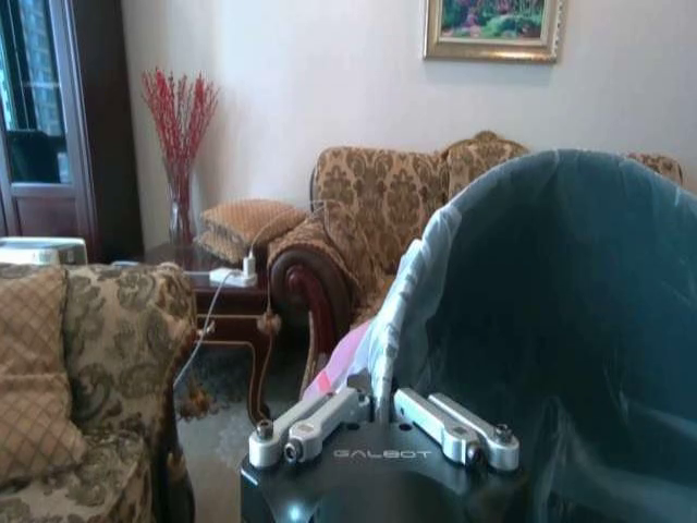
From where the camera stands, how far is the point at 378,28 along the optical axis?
198.5 cm

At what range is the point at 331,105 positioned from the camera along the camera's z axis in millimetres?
2043

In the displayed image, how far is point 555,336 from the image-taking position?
24.8 centimetres

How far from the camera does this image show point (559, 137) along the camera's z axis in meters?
2.037

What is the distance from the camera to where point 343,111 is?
80.62 inches

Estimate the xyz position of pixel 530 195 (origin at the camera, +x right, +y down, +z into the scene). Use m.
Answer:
(0.112, -0.032, 0.222)

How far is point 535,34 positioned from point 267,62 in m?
1.516

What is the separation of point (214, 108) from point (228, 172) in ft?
0.928

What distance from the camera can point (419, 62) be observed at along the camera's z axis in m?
2.007

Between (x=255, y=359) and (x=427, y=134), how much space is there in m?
1.356

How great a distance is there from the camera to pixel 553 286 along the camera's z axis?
0.239 meters

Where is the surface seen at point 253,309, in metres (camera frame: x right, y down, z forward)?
(-0.393, 0.138, 1.374)

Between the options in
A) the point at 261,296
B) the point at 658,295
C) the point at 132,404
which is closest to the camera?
the point at 658,295

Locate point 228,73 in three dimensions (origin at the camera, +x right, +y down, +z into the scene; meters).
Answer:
(-0.724, -0.815, 2.022)

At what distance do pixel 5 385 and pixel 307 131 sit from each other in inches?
63.84

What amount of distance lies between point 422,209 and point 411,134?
1.417ft

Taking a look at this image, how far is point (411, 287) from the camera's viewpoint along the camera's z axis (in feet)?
0.583

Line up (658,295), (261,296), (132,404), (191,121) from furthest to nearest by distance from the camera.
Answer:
(191,121), (261,296), (132,404), (658,295)

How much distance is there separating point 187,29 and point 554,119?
213.9 centimetres

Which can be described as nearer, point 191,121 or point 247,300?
point 247,300

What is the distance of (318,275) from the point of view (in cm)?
129.1

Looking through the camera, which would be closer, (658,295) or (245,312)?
(658,295)
